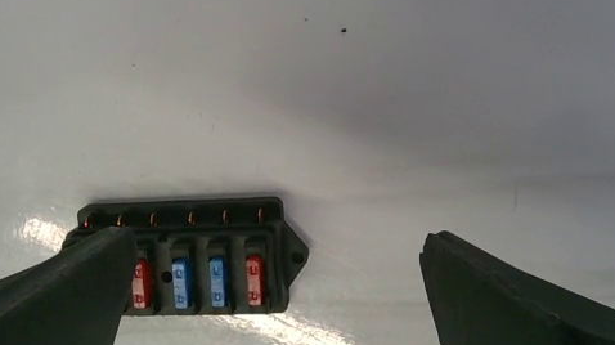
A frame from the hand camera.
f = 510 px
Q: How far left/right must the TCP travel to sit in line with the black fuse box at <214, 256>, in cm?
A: 2.4 to the left
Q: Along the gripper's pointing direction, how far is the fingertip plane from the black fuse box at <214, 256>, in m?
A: 0.024
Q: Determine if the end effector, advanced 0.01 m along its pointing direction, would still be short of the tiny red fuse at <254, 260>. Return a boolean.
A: True
